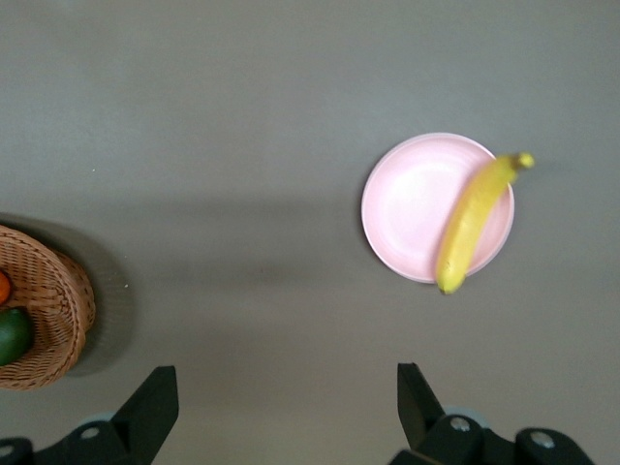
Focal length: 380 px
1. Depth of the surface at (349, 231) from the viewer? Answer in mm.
531 mm
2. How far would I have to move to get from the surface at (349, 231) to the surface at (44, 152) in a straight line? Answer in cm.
46.1 cm
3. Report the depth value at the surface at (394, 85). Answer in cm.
49.1 cm
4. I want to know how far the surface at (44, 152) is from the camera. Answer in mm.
545 mm
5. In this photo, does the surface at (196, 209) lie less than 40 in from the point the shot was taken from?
yes
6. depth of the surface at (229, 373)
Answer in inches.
23.1 in
